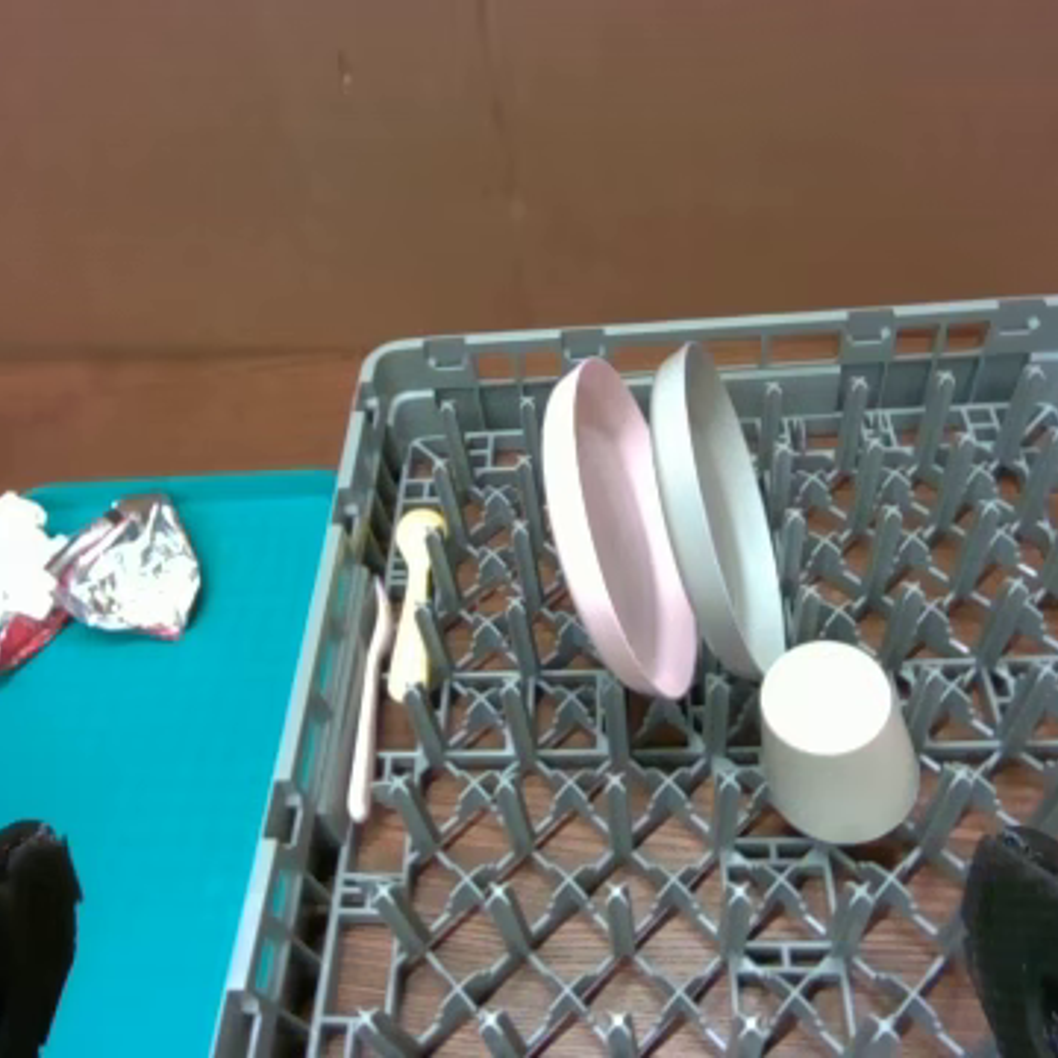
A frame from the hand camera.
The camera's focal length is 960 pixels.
Q: Let's figure out how wide the small white cup is.
A: approx. 7 cm
Q: What's the distance to the small white cup from the camera position?
A: approx. 41 cm
